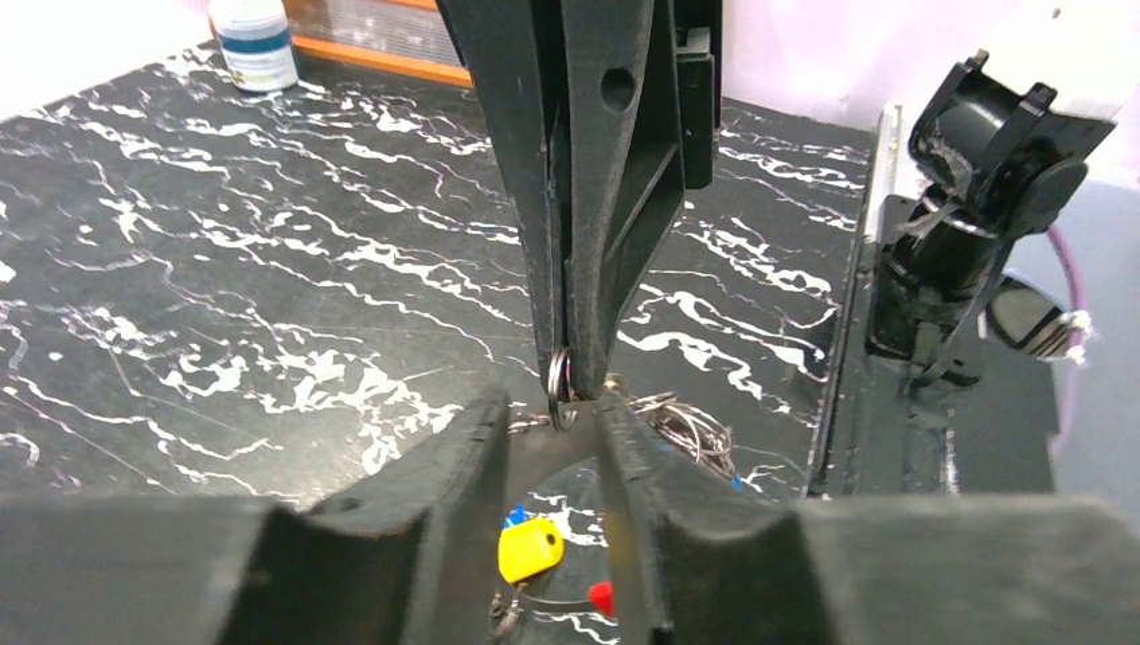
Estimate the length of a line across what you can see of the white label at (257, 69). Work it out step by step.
True size ~ 5.9 cm
Endpoints: (230, 71), (295, 68)
Apparent size = sqrt((295 - 230)**2 + (71 - 68)**2) = 65 px
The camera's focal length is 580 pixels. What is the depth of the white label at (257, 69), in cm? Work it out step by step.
Distance = focal length * true size / apparent size = 580 * 5.9 / 65 = 52.6 cm
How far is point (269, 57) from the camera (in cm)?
54.8
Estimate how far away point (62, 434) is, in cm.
29.8
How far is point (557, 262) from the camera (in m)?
0.146
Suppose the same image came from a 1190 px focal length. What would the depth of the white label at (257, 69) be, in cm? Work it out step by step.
Distance = focal length * true size / apparent size = 1190 * 5.9 / 65 = 108.0 cm
